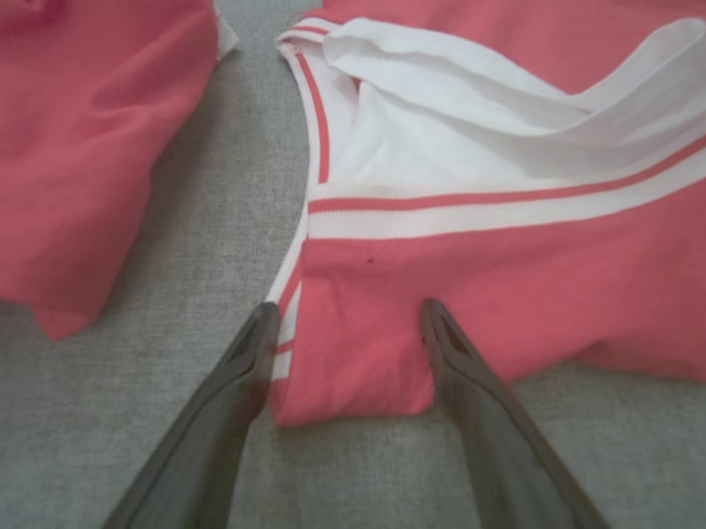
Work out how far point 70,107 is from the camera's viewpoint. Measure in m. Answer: 0.108 meters
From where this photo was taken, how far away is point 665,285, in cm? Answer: 10.0 centimeters
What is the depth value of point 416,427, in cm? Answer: 9.3 centimeters
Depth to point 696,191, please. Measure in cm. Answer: 11.5 centimeters
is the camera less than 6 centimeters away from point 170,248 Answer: no
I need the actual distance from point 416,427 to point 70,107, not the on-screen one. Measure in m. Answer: 0.139 meters
